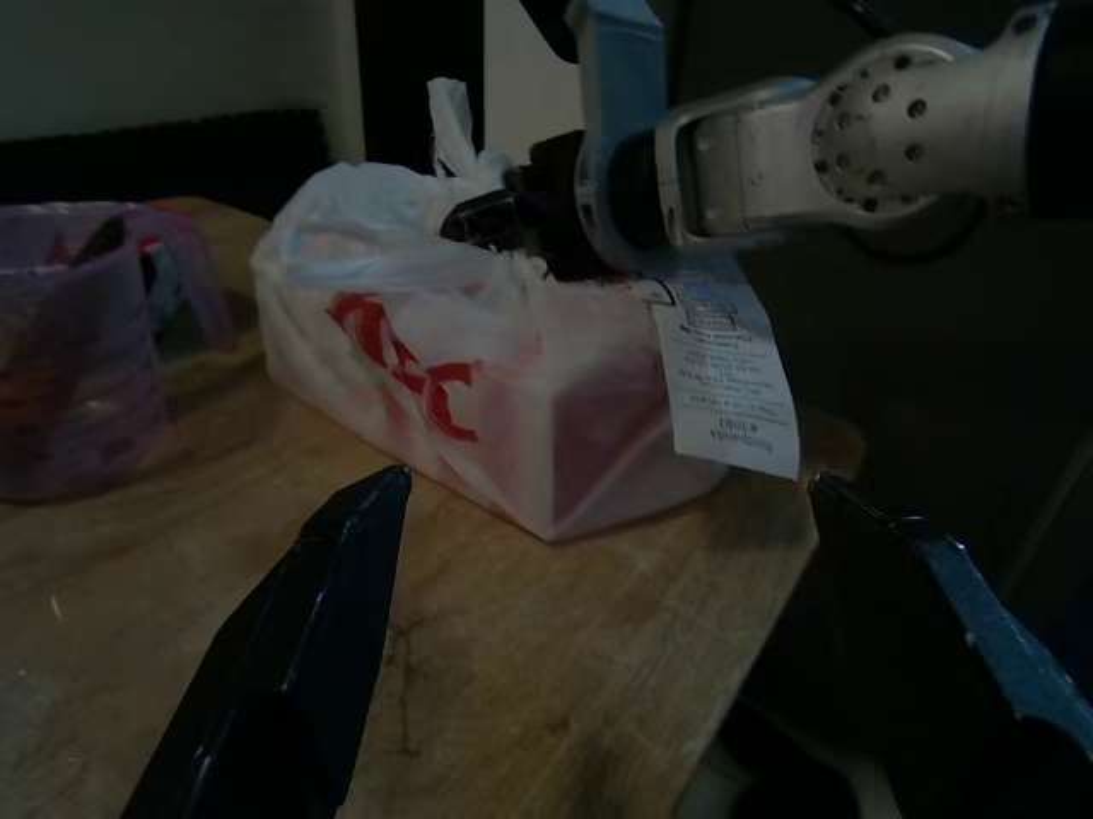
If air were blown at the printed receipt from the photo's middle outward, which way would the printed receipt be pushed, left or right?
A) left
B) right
B) right
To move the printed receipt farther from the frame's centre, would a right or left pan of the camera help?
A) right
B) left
B) left
